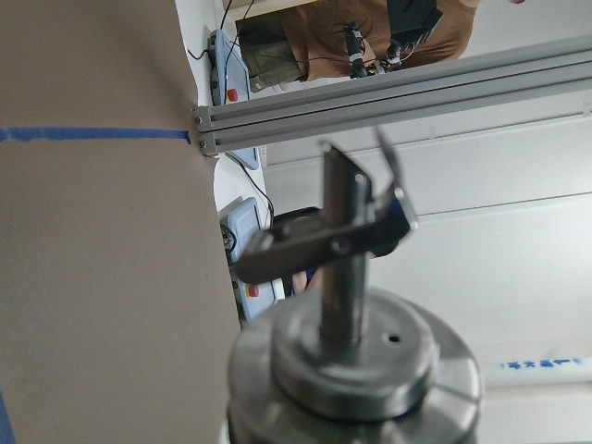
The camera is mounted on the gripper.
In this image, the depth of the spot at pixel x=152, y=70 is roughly 19 inches.
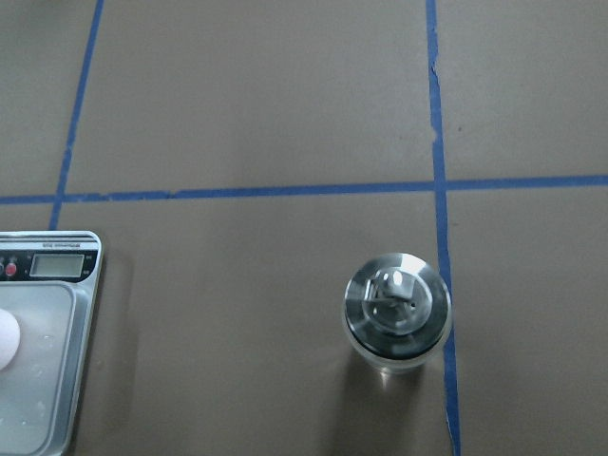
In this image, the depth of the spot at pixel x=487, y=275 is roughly 15 inches.
